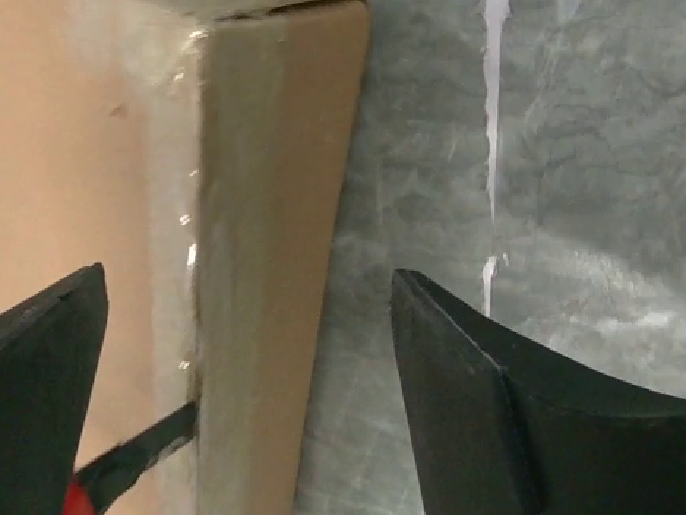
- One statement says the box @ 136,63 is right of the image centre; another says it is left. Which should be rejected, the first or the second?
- The first
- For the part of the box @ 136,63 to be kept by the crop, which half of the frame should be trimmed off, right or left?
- Right
